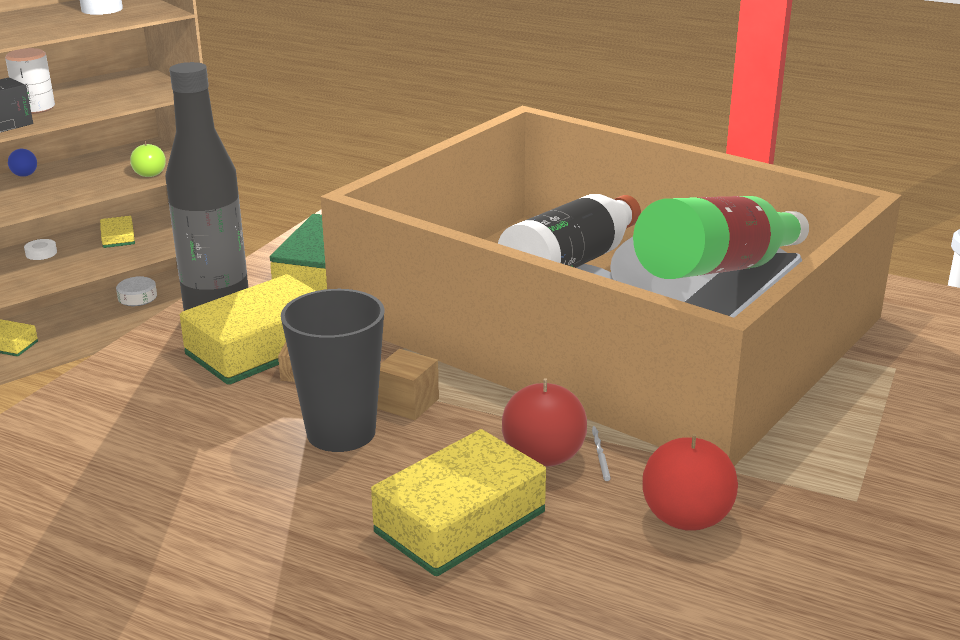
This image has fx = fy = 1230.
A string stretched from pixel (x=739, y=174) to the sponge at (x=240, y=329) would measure 473 mm.
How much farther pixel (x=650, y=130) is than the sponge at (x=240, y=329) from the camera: 2683 mm.
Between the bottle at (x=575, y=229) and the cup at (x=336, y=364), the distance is 267 mm.
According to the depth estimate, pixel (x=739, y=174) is 1127 mm from the camera.
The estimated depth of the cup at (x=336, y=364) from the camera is 882 mm.
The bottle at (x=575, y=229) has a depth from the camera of 1042 mm.
